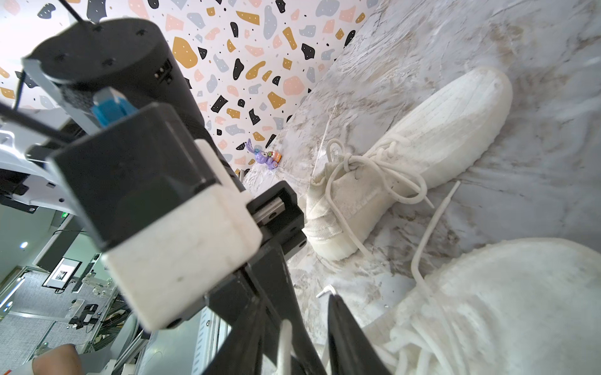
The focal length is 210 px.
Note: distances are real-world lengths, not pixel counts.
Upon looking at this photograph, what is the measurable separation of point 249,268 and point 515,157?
0.22 meters

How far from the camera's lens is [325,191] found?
236 mm

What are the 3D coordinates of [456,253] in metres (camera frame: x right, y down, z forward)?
(0.130, 0.051, 0.170)

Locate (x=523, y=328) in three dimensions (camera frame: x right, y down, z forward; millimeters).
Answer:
(118, 69, 108)

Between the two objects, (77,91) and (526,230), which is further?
(526,230)

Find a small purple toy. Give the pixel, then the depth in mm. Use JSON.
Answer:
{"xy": [263, 157], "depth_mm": 510}

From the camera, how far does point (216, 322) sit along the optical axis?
1.322ft

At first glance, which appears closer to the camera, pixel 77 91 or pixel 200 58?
pixel 77 91

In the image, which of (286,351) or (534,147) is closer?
(286,351)

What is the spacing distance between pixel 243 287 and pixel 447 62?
1.086 ft

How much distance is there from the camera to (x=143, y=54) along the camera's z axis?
9.5 cm

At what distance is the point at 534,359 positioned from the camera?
10.2cm

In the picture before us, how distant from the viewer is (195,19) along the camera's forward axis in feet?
1.69

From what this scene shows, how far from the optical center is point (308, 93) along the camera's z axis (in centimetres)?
63.9

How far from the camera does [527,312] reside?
11.0 cm

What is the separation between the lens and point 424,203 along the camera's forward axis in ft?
0.68

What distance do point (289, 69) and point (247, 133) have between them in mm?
221

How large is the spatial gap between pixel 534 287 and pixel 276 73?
62.8 cm
